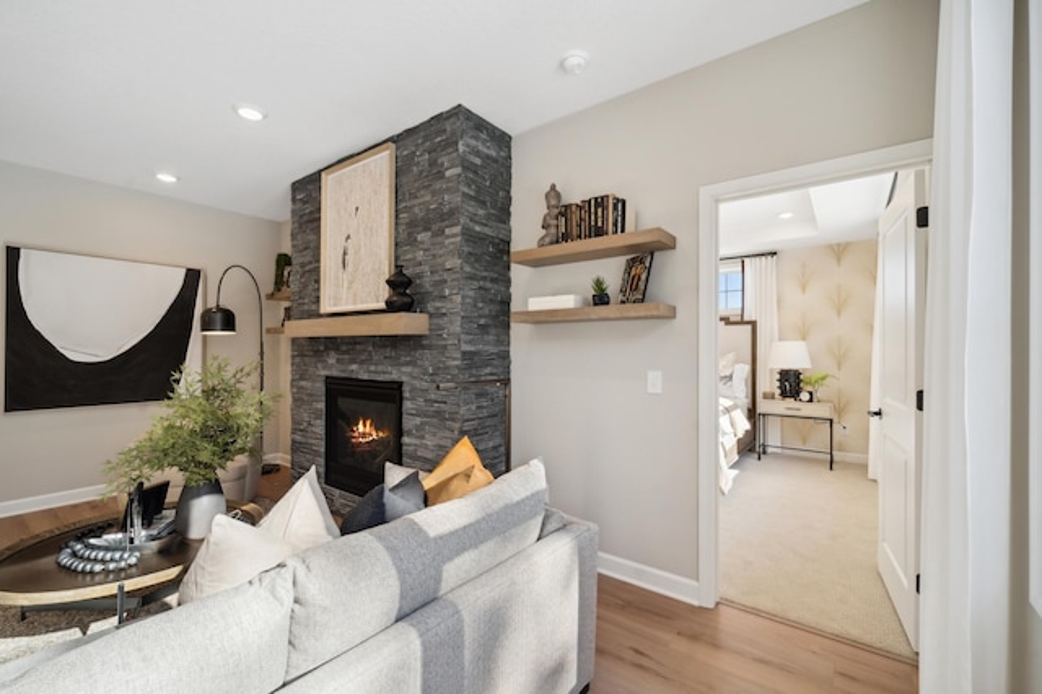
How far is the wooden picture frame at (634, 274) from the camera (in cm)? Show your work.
Edge pixels: (640, 254), (630, 303)
Physical size ≈ 26.6 cm
Apparent size = sqrt((640 - 630)^2 + (303 - 254)^2) = 50 px
Focal length ≈ 480 px
Distance = focal length * physical size / apparent size = 480 * 26.6 / 50 = 255.4 cm
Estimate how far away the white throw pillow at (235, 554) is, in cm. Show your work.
Edge pixels: (226, 514), (179, 604)
Physical size ≈ 24.2 cm
Apparent size = sqrt((226 - 179)^2 + (604 - 514)^2) = 102 px
Distance = focal length * physical size / apparent size = 480 * 24.2 / 102 = 113.9 cm
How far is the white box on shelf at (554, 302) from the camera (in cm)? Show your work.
Edge pixels: (527, 304), (582, 300)
Physical size ≈ 31.9 cm
Apparent size = sqrt((582 - 527)^2 + (304 - 300)^2) = 55 px
Distance = focal length * physical size / apparent size = 480 * 31.9 / 55 = 278.4 cm
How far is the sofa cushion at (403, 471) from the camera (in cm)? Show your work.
Edge pixels: (384, 465), (428, 475)
Physical size ≈ 18.2 cm
Apparent size = sqrt((428 - 384)^2 + (475 - 465)^2) = 45 px
Distance = focal length * physical size / apparent size = 480 * 18.2 / 45 = 194.1 cm
